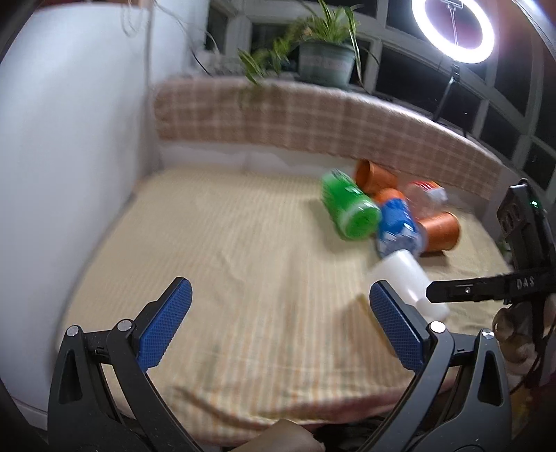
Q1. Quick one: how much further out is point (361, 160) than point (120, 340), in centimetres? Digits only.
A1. 37.2

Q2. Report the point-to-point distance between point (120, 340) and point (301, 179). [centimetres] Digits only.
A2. 43.1

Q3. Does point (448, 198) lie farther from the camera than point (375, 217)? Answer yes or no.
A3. Yes

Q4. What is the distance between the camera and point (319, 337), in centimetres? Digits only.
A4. 19.7

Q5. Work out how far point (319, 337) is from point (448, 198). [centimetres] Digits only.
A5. 52.6

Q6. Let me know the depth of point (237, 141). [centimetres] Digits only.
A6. 41.9

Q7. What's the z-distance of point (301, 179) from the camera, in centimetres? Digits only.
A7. 44.9

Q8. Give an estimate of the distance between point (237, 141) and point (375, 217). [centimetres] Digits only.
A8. 30.6

